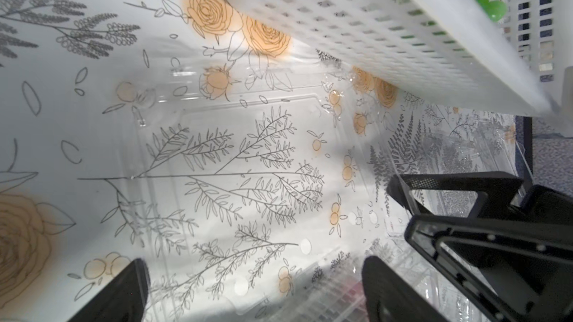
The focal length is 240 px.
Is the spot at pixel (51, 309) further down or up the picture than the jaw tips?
down
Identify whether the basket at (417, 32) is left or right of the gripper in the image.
right
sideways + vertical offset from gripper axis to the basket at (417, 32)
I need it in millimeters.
73 millimeters to the right, then 76 millimeters up
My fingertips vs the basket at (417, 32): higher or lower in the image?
lower
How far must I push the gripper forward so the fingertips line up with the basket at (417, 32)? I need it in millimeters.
51 millimeters
